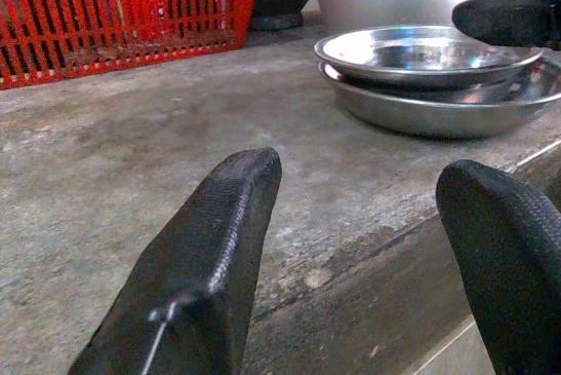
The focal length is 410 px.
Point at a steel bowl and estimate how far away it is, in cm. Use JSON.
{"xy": [417, 57], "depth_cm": 33.1}
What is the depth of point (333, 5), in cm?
45.7
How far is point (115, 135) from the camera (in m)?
0.262
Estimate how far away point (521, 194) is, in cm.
7.6
